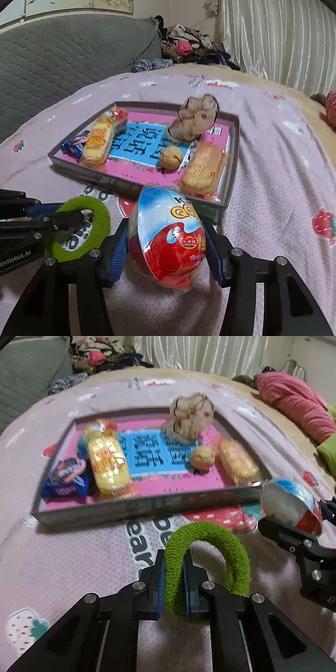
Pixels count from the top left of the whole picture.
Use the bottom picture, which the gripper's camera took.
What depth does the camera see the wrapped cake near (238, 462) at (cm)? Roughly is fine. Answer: 19
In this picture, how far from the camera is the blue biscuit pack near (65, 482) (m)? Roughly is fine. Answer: 0.16
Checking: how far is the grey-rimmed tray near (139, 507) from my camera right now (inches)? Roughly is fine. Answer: 6
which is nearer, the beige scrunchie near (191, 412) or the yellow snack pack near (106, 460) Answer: yellow snack pack
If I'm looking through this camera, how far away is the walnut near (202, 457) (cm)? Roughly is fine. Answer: 20
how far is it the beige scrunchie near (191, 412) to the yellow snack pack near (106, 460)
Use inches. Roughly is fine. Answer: 7
